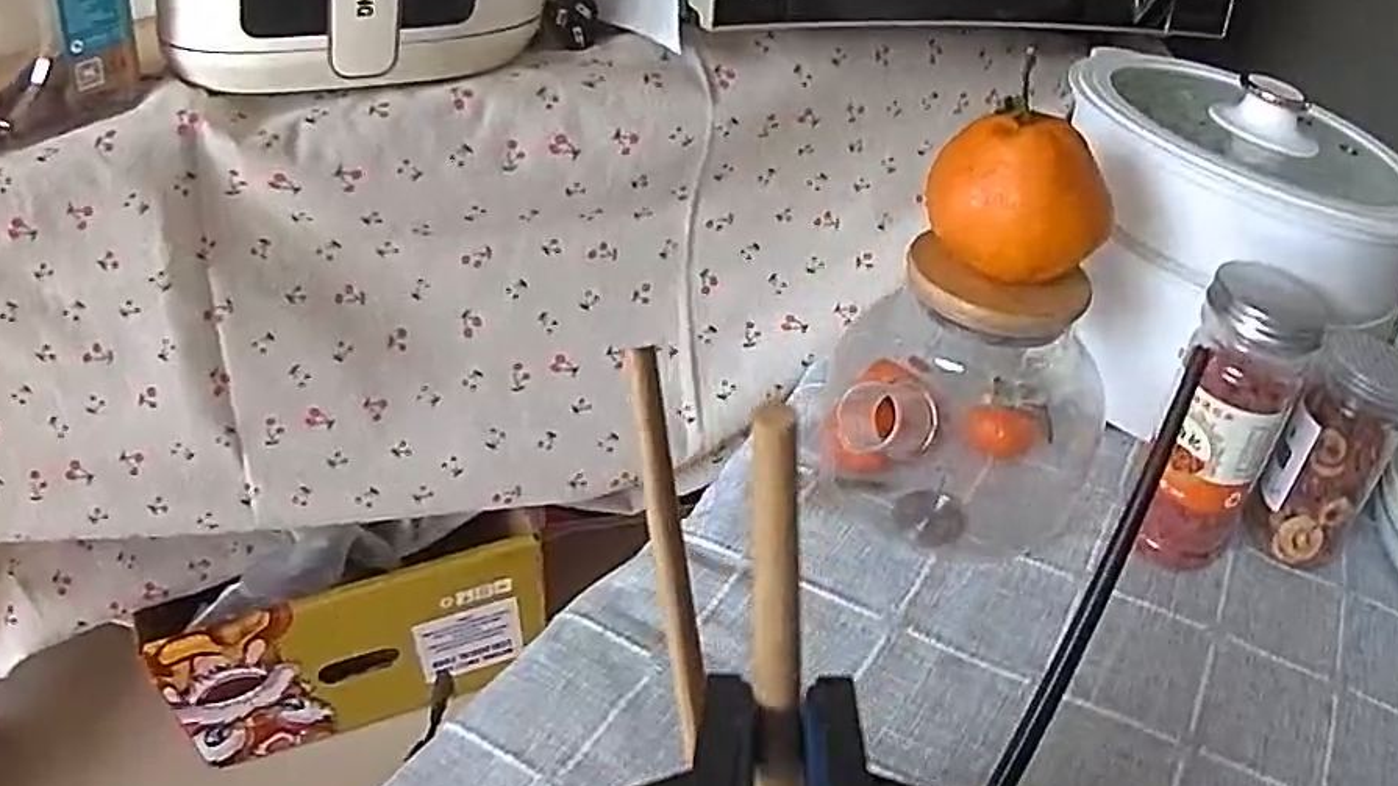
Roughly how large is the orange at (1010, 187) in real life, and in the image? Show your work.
True size: about 7.2 cm
Opposite edges: (971, 123), (1062, 274)
Size in the image = sqrt((1062 - 971)^2 + (274 - 123)^2) = 176 px
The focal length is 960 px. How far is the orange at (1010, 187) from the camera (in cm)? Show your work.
Distance from the camera = focal length * true size / size in the image = 960 * 7.2 / 176 = 39.3 cm
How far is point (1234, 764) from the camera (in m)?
0.366
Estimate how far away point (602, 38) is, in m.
0.540
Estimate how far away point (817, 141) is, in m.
0.592
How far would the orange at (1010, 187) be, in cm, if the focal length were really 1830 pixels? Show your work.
Distance from the camera = focal length * true size / size in the image = 1830 * 7.2 / 176 = 74.9 cm
